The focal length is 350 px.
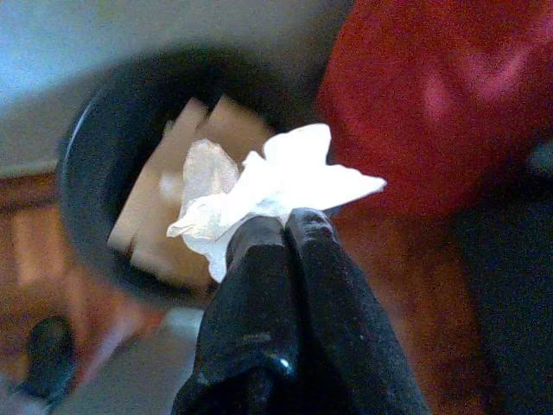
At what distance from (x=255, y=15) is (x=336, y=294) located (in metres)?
0.35

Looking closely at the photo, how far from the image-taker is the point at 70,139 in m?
0.36

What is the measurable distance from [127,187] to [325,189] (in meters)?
0.42

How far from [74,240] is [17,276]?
1.222 feet

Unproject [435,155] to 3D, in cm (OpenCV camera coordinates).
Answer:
(17.3, -5.2, 37.3)

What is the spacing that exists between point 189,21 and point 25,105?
9.07 inches

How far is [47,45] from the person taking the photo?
317mm

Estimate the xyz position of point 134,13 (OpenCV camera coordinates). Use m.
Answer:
(-0.122, -0.165, 0.302)

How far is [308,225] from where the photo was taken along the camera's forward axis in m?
0.08

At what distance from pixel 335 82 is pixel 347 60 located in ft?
0.09

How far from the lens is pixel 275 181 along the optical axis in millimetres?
102

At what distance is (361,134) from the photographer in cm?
36.5

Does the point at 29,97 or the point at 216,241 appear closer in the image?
the point at 216,241

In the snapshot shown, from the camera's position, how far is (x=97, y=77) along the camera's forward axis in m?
0.38

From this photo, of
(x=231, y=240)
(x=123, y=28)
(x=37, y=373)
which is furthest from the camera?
(x=37, y=373)

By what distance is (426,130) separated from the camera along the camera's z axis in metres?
0.33

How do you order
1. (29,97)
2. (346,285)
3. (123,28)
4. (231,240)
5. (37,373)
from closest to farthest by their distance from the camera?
1. (346,285)
2. (231,240)
3. (123,28)
4. (29,97)
5. (37,373)

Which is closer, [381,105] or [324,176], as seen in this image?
[324,176]

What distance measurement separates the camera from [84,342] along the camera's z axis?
610 millimetres

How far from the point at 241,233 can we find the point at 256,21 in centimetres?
33.0

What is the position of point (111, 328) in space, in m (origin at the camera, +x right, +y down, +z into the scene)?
(-0.288, 0.223, 0.614)

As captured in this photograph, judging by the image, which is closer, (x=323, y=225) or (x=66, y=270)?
(x=323, y=225)

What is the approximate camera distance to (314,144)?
10.9cm
